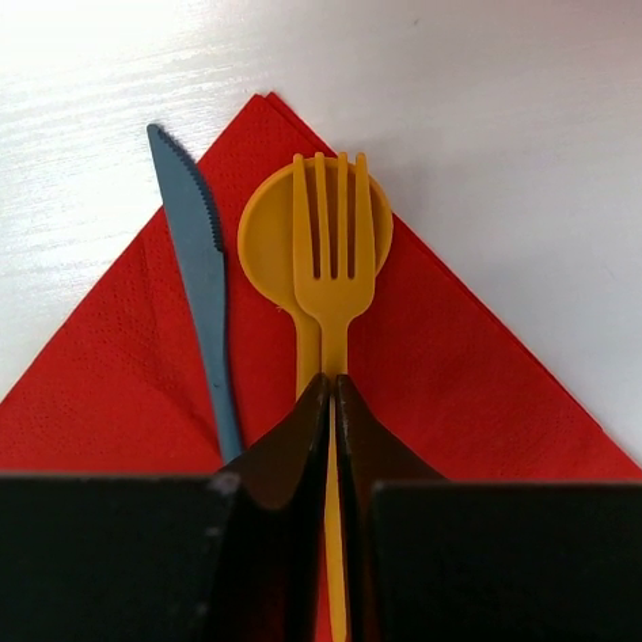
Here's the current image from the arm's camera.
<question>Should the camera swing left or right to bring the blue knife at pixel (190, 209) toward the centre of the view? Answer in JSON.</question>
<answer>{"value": "left"}</answer>
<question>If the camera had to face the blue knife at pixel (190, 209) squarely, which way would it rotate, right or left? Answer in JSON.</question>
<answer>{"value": "left"}</answer>
